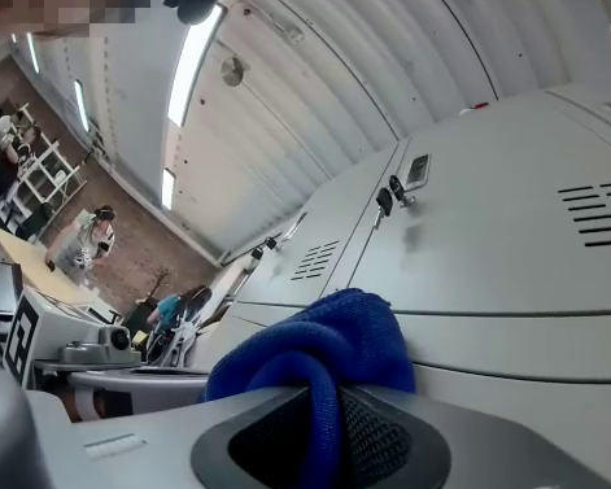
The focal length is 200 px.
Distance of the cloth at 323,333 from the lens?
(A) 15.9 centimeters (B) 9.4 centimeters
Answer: B
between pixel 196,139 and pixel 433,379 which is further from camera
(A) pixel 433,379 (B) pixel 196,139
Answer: B
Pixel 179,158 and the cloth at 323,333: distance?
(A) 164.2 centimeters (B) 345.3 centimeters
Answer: B
